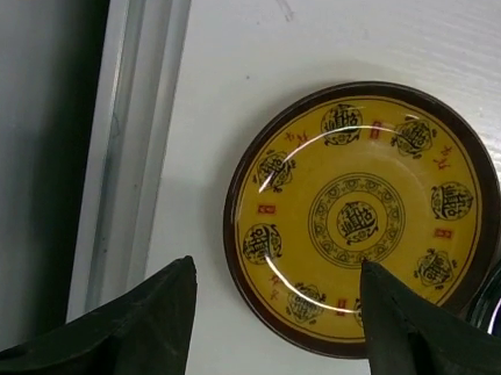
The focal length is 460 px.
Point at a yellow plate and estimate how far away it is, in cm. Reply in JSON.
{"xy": [367, 171], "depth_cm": 24.7}
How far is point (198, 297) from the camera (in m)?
0.254
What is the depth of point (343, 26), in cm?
23.4
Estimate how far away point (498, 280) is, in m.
0.258
